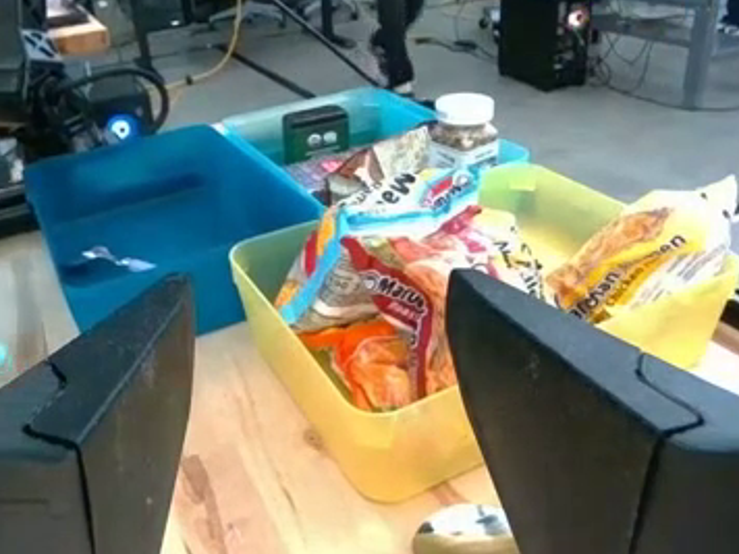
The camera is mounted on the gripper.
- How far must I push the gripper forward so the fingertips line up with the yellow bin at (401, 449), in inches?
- Approx. 6 inches
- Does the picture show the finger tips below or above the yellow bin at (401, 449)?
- Above
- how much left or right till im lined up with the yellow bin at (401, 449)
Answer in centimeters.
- Right by 5 centimeters
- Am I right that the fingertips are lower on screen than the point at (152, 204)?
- Yes
